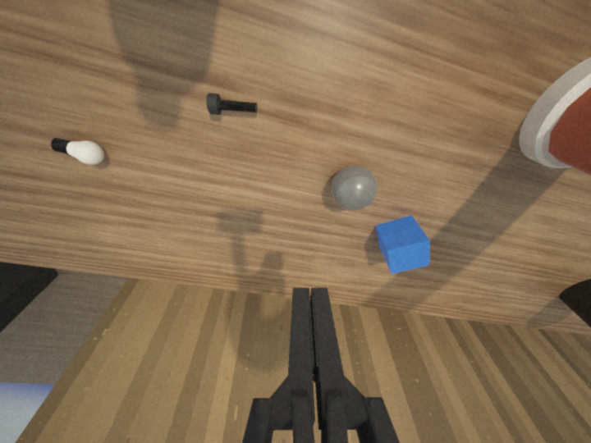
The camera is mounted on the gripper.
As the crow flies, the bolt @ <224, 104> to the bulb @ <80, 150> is 13.1 centimeters.
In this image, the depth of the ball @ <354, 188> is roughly 19.2 centimeters.
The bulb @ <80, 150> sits 18.7 centimeters from the camera.
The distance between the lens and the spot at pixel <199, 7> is 14.8 centimeters.
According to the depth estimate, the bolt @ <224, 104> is 17.4 centimeters from the camera.
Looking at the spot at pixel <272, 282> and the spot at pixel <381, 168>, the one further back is the spot at pixel <272, 282>.
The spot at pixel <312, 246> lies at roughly 29.1 centimeters from the camera.
